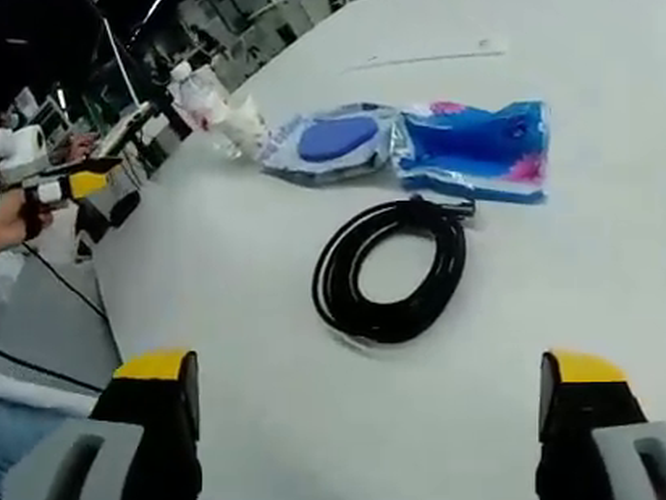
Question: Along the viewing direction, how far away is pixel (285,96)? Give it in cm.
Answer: Approx. 60.7 cm.

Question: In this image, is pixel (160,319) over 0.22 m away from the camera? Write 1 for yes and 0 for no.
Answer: 1

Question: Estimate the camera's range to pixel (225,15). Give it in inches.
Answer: Approx. 162.6 in.

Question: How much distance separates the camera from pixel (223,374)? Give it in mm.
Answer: Approx. 265 mm.

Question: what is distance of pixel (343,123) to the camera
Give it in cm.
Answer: Approx. 38.3 cm.

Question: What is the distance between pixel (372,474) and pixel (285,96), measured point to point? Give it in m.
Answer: Approx. 0.623 m.

